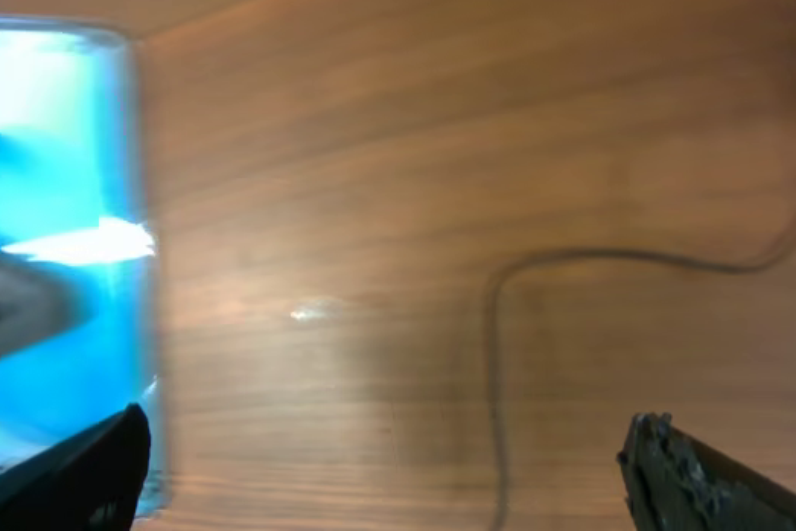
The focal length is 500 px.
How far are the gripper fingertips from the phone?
roughly 9.7 cm

